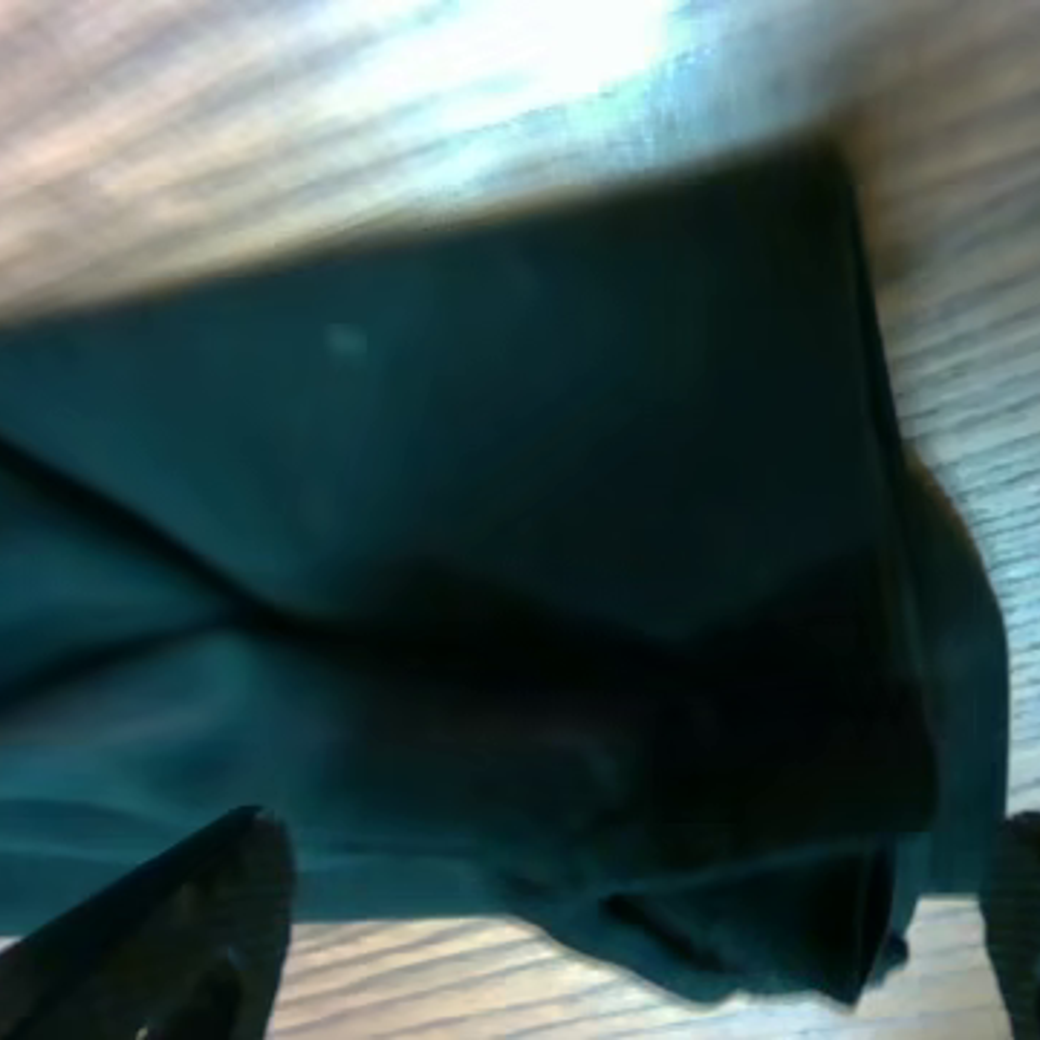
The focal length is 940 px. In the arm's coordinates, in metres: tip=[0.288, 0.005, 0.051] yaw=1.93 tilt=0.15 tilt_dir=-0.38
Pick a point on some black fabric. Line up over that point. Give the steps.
Black fabric: at (423, 544)
Going straight down, the gripper lands at: (677, 543)
Offset right in the picture ≈ -0.042 m
Offset up in the picture ≈ -0.003 m
Picture right, in the arm's axes = (cos(yaw), sin(yaw)) = (cos(1.93), sin(1.93)) = (-0.352, 0.936)
Picture up, in the arm's axes = (-sin(yaw), cos(yaw)) = (-0.936, -0.352)
Move = offset right * picture right + offset up * picture up = -0.042 * (-0.352, 0.936) + (-0.003) * (-0.936, -0.352) = (0.018, -0.038) m
Target = tip + move = (0.288, 0.005) + (0.018, -0.038) = (0.306, -0.033) m
Distance to move = sqrt(0.018^2 + (-0.038)^2) = 0.042 m
Already lined up (within 0.02 m)? 0.042 >= 0.02, so no
